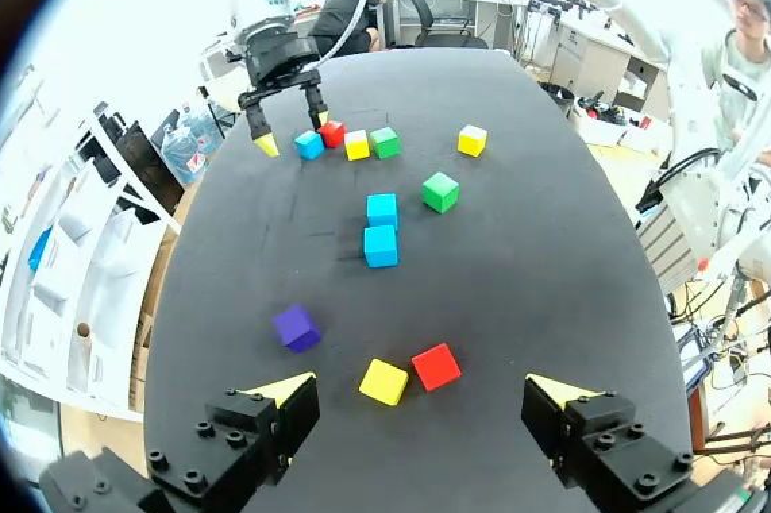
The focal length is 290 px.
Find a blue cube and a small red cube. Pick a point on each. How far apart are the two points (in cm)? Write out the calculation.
Blue cube: pixel (381, 238), depth ≈ 27.5 cm
Small red cube: pixel (438, 369), depth ≈ 21.7 cm
Gap in the image plane ≈ 12.2 cm
Depth gap = 27.5 - 21.7 = 5.8 cm
Total distance = sqrt(gap in the image plane^2 + depth gap^2) = sqrt(12.2^2 + 5.8^2) = 13.5 cm
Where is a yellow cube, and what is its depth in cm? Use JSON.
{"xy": [384, 382], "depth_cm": 21.2}
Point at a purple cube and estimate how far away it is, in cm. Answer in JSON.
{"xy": [296, 330], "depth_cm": 23.3}
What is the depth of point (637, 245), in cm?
30.0
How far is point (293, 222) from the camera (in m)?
0.326
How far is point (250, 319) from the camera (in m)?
0.268
